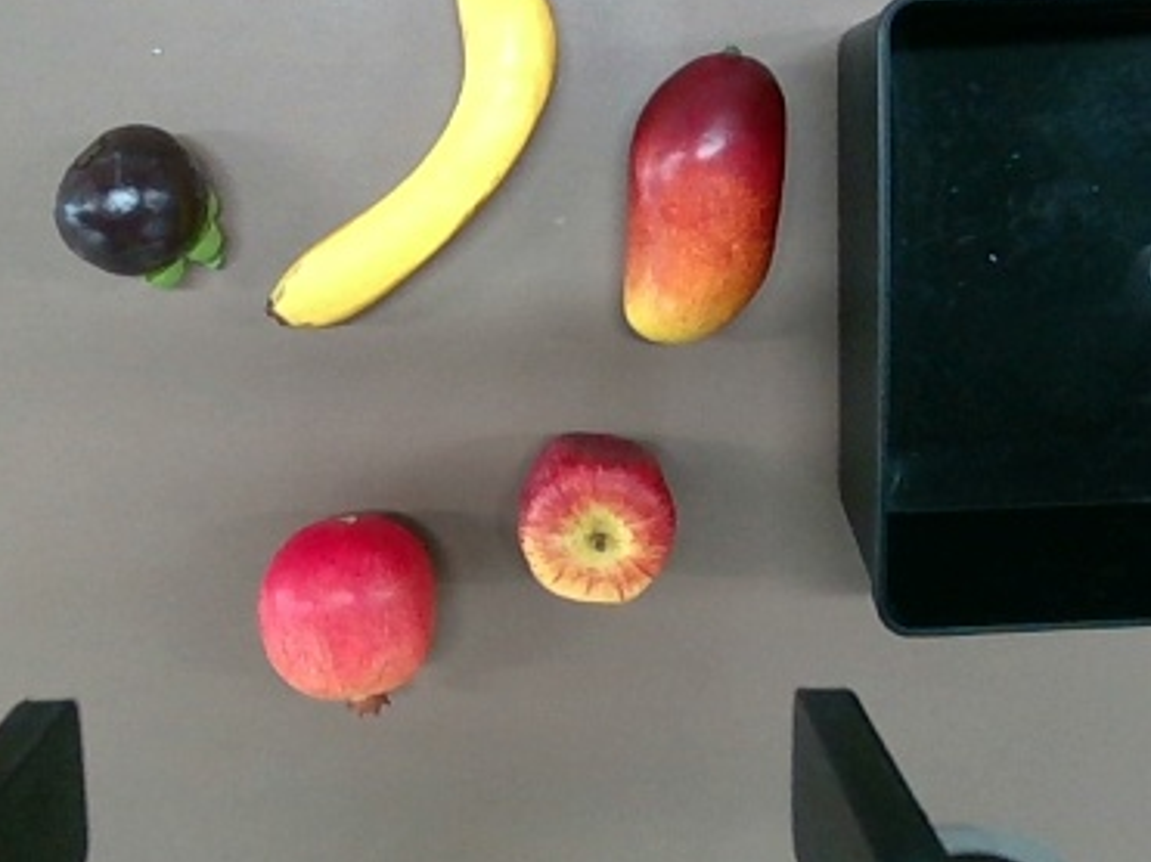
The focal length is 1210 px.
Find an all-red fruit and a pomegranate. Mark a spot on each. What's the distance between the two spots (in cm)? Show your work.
All-red fruit: at (597, 516), depth ≈ 48.6 cm
Pomegranate: at (349, 587), depth ≈ 49.5 cm
Gap across the image ≈ 10.6 cm
Depth gap = 49.5 - 48.6 = 0.9 cm
Total distance = sqrt(gap across the image^2 + depth gap^2) = sqrt(10.6^2 + 0.9^2) = 10.6 cm
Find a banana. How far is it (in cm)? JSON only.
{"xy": [398, 237], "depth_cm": 49.8}
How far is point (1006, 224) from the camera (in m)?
0.525
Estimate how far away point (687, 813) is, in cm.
57.6
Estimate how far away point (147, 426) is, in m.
0.548
